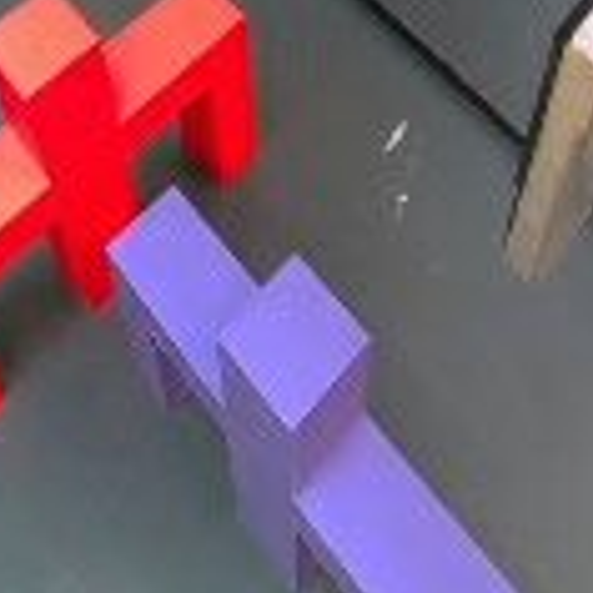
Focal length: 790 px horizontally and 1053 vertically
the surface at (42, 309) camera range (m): 0.338
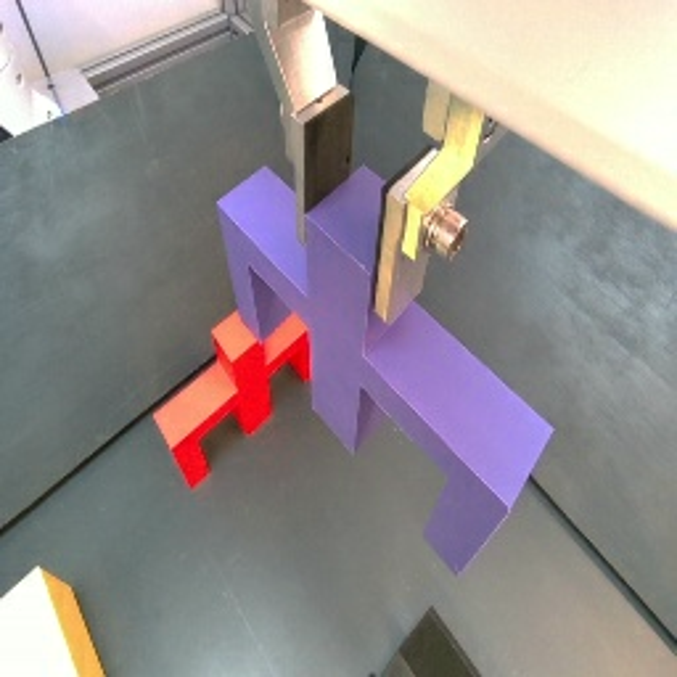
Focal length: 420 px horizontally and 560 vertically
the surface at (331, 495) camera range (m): 0.383
